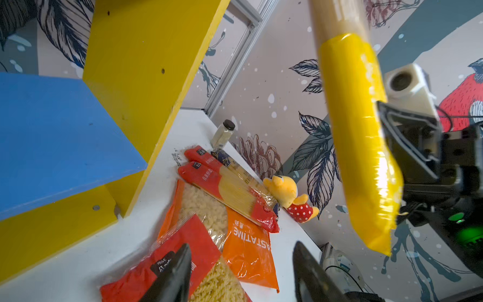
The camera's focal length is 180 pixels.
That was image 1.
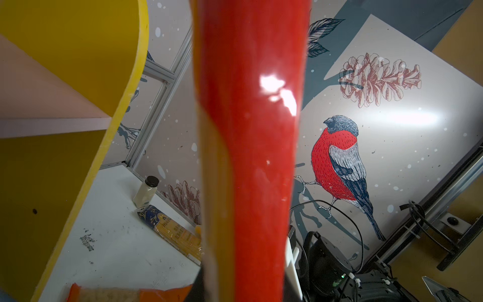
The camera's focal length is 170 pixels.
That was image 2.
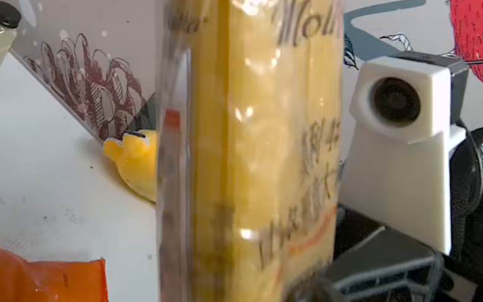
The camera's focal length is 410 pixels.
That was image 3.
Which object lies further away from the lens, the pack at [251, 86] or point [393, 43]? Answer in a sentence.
Out of the pack at [251, 86] and point [393, 43], the one further from the camera is point [393, 43].

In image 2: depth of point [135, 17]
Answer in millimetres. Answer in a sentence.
The depth of point [135, 17] is 140 mm.

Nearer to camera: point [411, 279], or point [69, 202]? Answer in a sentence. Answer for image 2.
For point [411, 279] versus point [69, 202], closer to the camera is point [69, 202].

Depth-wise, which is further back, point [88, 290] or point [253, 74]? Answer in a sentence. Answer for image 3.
Of point [88, 290] and point [253, 74], the one sitting further away is point [88, 290].

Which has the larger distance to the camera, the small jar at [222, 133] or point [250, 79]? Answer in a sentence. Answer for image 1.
Of the small jar at [222, 133] and point [250, 79], the camera is farther from point [250, 79].

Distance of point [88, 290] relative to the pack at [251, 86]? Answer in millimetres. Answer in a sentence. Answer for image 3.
The 3D distance between the pack at [251, 86] and point [88, 290] comes to 388 mm.

